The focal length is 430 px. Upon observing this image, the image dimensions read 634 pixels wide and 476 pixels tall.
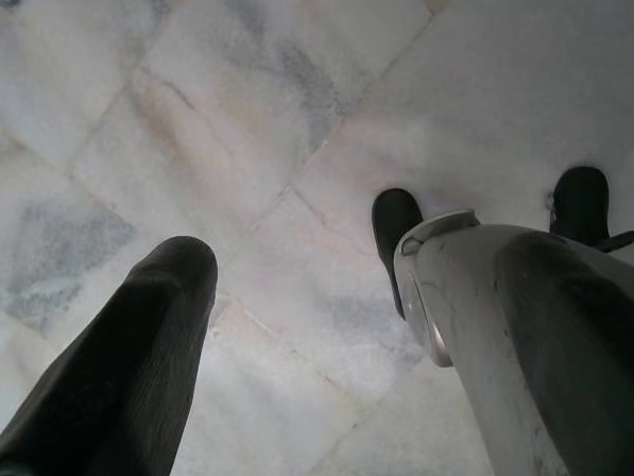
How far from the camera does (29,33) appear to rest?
602 mm

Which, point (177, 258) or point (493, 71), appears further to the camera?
point (493, 71)

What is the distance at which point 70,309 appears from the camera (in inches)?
25.95

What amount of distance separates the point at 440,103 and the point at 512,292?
523 mm

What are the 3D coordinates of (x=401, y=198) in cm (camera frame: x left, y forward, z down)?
(-11.5, 57.6, -5.4)

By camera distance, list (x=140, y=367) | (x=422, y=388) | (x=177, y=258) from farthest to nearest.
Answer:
1. (x=422, y=388)
2. (x=177, y=258)
3. (x=140, y=367)

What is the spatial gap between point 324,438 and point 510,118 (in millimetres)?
529

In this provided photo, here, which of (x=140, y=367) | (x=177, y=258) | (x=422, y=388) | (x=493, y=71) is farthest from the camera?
(x=422, y=388)

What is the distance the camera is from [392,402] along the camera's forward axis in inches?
24.83

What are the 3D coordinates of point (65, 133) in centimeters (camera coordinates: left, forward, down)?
(36.2, 61.7, -15.1)

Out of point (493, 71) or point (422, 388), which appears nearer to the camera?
point (493, 71)

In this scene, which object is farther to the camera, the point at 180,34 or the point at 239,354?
the point at 239,354

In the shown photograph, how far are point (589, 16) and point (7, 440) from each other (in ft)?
2.268

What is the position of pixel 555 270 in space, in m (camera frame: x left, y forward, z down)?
(-0.046, 0.081, 0.006)

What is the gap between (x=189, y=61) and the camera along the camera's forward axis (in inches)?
23.14

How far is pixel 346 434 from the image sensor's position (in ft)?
2.111

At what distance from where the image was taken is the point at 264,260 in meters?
0.619

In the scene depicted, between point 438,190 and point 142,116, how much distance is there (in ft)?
1.392

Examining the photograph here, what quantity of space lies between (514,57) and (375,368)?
1.527 feet

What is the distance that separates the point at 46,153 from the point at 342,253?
454mm

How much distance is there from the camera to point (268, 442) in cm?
65.7

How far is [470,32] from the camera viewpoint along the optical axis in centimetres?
55.0

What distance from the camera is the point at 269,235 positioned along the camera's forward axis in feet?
2.010
